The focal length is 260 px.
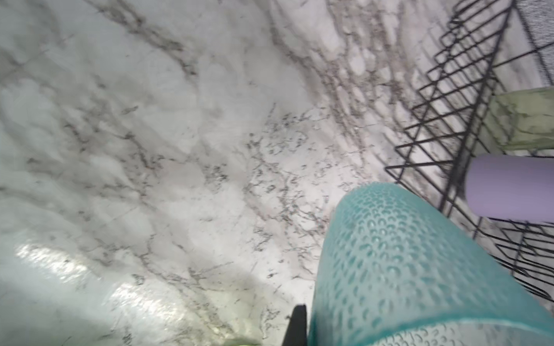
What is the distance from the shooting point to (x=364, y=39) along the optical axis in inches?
11.21

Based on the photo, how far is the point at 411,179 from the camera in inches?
12.84

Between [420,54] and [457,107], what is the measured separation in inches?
4.16

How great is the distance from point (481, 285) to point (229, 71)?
0.735 ft

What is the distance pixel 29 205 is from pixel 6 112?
2.18 inches

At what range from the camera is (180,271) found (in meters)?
0.226

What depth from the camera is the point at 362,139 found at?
0.291m

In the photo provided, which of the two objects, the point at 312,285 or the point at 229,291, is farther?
the point at 312,285

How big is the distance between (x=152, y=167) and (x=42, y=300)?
0.105 meters

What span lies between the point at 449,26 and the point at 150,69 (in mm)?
383

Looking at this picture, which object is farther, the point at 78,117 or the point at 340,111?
the point at 340,111

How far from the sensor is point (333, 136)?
27.6cm

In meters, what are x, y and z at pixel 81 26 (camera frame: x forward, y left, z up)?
(0.195, 0.130, 0.093)

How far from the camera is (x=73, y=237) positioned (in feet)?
0.654

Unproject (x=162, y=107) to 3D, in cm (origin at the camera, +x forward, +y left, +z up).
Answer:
(21.5, 8.7, 4.8)

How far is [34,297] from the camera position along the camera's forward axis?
0.194 metres

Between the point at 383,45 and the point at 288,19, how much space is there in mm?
125

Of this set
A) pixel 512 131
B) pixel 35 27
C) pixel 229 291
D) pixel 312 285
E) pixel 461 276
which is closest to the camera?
pixel 461 276

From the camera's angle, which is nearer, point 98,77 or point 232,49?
point 98,77

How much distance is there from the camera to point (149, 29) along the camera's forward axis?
209 mm

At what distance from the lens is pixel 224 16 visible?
0.228 metres

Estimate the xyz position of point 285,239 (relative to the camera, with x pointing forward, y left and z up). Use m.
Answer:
(0.261, -0.011, -0.063)

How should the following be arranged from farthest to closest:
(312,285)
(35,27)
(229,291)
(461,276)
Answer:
(312,285) → (229,291) → (35,27) → (461,276)
